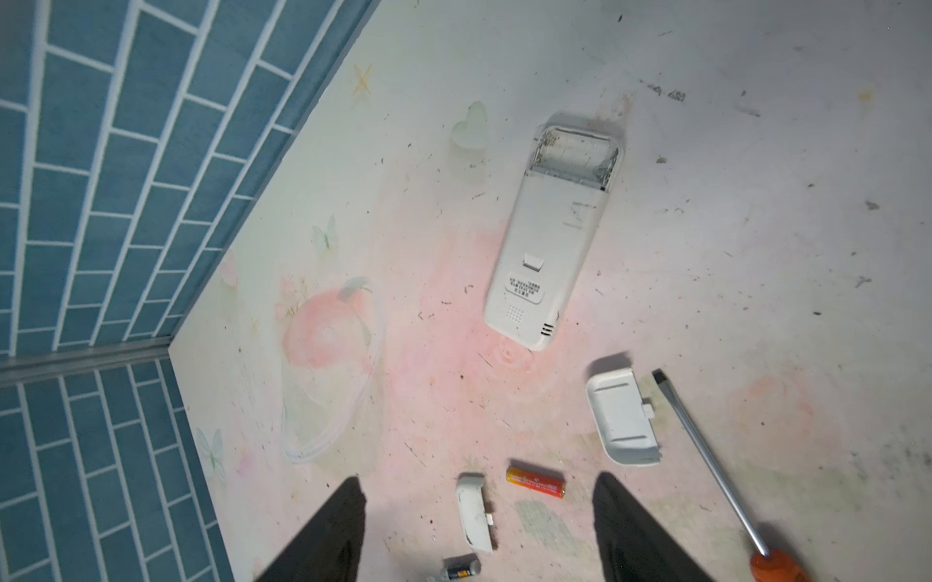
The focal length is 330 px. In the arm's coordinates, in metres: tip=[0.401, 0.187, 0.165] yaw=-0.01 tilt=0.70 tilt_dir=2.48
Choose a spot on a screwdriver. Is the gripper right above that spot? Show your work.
Screwdriver: pixel (772, 558)
Going straight down, the gripper lands at: (594, 374)
Offset right in the image ≈ 0.091 m
Offset up in the image ≈ -0.079 m
Image right, in the arm's axes = (cos(yaw), sin(yaw)) = (cos(-0.01), sin(-0.01)) = (1.000, -0.010)
Image up, in the arm's axes = (-sin(yaw), cos(yaw)) = (0.010, 1.000)
Move = offset right * image right + offset up * image up = 0.091 * (1.000, -0.010) + (-0.079) * (0.010, 1.000) = (0.090, -0.080) m
Target = tip + move = (0.401, 0.187) + (0.090, -0.080) = (0.491, 0.107) m
Distance to move = sqrt(0.090^2 + (-0.080)^2) = 0.120 m
Lined up (within 0.02 m)? 0.120 >= 0.02, so no
